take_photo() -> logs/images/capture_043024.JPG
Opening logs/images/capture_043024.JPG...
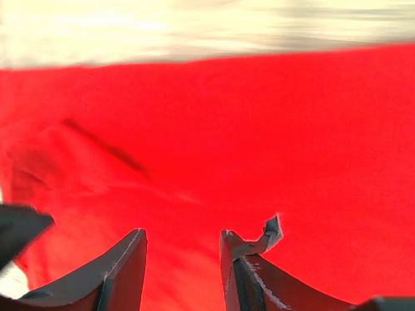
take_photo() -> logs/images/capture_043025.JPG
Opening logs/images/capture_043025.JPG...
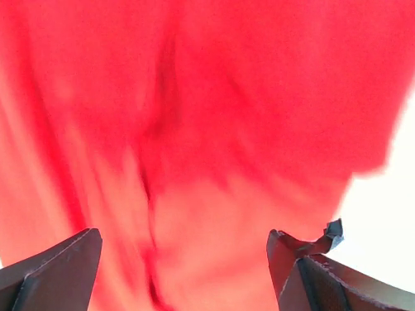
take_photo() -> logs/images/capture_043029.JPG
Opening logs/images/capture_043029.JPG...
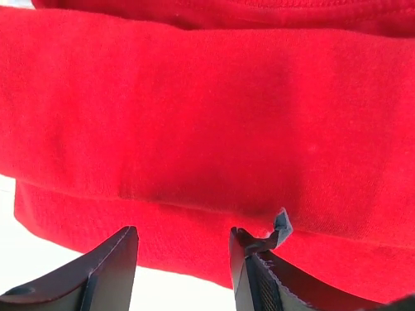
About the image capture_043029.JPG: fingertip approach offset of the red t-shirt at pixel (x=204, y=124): 35 mm
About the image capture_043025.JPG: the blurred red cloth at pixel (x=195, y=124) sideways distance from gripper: right by 6 mm
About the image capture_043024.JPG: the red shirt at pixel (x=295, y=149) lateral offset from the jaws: right by 73 mm
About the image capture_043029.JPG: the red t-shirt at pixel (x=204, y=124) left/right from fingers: right by 10 mm
